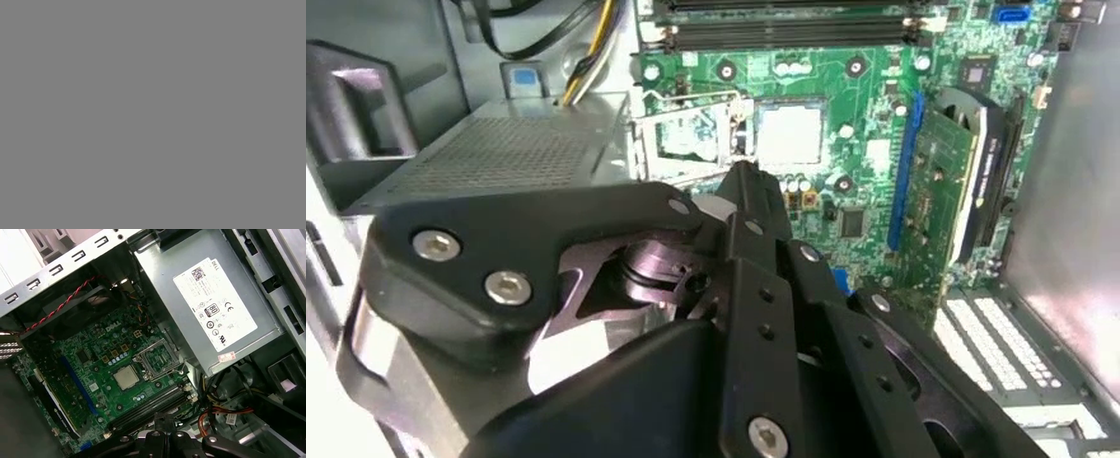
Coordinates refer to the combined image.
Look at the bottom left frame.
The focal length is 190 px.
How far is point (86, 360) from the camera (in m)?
0.31
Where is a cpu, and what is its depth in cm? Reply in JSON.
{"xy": [126, 378], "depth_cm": 31.0}
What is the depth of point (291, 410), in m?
0.24
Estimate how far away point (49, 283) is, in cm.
15.5
